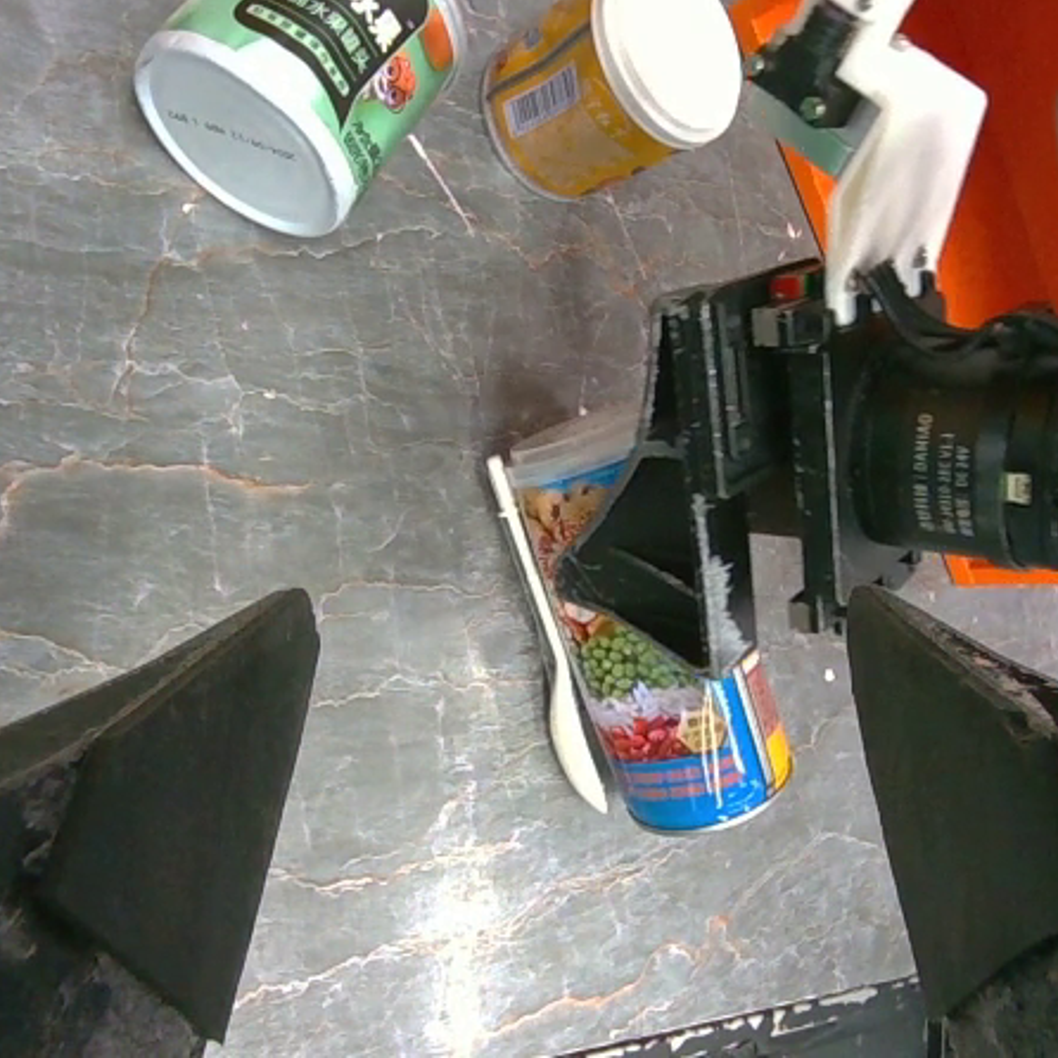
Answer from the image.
Someone named the side of the green can at column 288, row 74 that the yellow white-lidded can at column 627, row 79 is on and got it wrong. Which side did they name, right or left? Left.
If the wrist camera were rolled a half turn about its viewing axis before the shot, which side of the yellow white-lidded can at column 627, row 79 would the green can at column 288, row 74 appear on, right or left? Right.
